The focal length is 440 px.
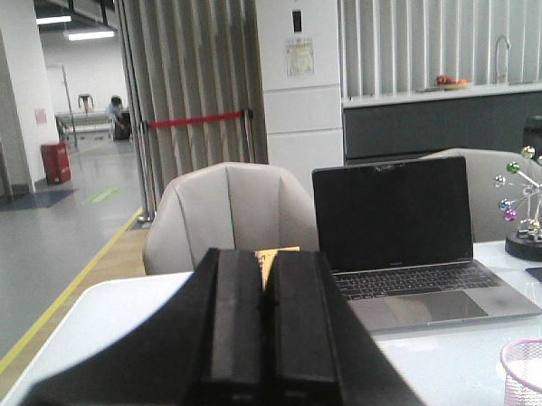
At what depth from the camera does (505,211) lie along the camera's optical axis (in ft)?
2.941

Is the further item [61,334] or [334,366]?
[61,334]

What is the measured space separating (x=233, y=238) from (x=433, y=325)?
678 millimetres

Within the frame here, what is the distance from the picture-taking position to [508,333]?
659 millimetres

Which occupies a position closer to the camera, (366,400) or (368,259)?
(366,400)

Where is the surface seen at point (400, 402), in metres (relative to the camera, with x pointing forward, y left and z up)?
(0.069, -0.019, -0.030)

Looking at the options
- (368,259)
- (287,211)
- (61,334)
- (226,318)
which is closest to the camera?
(226,318)

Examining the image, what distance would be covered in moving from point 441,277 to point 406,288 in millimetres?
81

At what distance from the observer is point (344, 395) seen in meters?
0.069

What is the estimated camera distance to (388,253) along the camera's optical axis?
880 millimetres

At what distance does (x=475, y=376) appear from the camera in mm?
577

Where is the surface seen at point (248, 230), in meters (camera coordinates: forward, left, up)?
(1.247, 0.064, -0.076)

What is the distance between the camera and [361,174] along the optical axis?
33.86 inches

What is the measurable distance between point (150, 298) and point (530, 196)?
776 millimetres

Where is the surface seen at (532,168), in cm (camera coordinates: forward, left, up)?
(112.2, -65.2, 8.7)

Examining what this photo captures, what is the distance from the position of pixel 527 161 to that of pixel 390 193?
19.67 inches

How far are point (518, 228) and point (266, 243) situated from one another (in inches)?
23.99

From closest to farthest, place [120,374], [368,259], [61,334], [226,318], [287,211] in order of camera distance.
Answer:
[120,374] → [226,318] → [61,334] → [368,259] → [287,211]

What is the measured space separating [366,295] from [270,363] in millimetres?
733

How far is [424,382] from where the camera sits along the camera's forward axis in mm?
574

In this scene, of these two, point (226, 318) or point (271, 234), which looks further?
point (271, 234)

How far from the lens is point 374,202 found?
0.867 m

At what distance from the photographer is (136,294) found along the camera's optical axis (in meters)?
0.880
